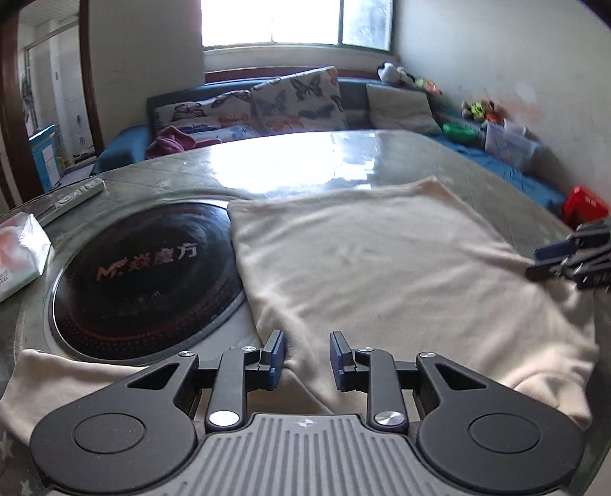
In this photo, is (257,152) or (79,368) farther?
(257,152)

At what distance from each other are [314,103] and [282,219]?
1735mm

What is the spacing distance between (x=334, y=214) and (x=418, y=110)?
87.03 inches

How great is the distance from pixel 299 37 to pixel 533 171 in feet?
7.839

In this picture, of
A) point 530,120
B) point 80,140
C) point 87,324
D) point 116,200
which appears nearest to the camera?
point 87,324

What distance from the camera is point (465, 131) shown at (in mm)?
1731

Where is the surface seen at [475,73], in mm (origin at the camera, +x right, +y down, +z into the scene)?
(1445, -1673, 1679)

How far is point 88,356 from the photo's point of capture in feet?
0.544

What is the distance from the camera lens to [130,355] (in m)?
0.172

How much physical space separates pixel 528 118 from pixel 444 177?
78.84 inches

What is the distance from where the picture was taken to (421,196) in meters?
0.345

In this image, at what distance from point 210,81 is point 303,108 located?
0.761 meters

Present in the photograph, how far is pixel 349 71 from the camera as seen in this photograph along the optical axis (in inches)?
79.83

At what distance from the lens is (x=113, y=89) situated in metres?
1.255

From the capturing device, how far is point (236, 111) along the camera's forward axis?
1.523 meters

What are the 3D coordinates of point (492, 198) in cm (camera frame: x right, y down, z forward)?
(29.9, -11.4, 38.0)

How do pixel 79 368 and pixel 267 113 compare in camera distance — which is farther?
pixel 267 113

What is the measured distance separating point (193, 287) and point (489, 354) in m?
0.240

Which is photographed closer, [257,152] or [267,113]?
[257,152]

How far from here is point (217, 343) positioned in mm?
186

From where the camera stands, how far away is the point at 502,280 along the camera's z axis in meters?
0.226

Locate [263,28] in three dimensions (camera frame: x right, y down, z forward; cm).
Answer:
(-40.5, -224.2, 191.5)

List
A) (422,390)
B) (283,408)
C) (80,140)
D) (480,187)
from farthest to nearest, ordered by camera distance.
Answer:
1. (80,140)
2. (480,187)
3. (283,408)
4. (422,390)
